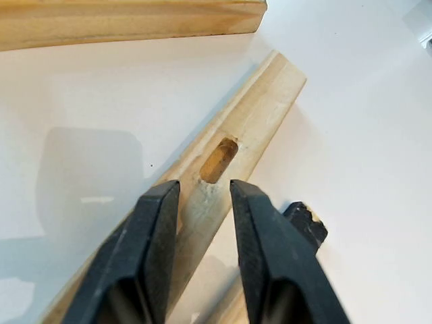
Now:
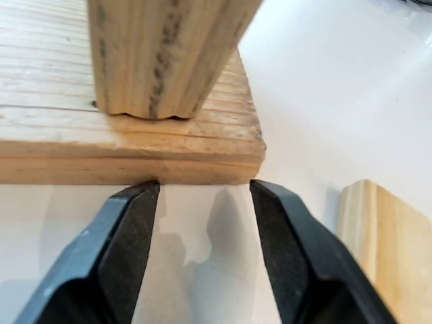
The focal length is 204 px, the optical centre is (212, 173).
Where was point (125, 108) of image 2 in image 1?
out of view
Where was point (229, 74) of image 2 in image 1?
out of view
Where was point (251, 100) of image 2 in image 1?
out of view
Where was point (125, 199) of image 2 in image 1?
on the gripper
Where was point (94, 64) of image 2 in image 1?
out of view
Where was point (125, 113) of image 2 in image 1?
out of view
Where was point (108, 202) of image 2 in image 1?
on the gripper
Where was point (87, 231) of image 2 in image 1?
on the gripper
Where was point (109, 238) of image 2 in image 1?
on the gripper
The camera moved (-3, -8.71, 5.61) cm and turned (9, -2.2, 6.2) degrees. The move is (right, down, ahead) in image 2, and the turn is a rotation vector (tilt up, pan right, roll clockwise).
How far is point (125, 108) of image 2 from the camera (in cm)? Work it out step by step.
In image 1: out of view, so can't triangulate
Depth by eye: about 8.2 cm
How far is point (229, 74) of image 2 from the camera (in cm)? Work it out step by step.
In image 1: out of view, so can't triangulate
Depth by eye: about 11.7 cm
